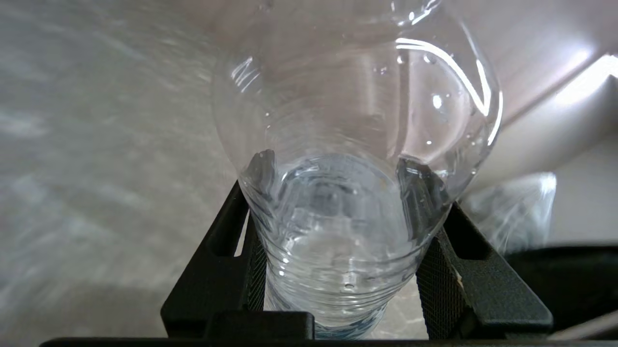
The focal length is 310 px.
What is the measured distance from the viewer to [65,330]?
6.36 inches

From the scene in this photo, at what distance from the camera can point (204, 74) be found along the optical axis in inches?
18.42

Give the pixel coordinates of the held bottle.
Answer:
[357,169]

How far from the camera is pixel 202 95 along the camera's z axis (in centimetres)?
42.4

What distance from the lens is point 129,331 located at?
17.8 cm
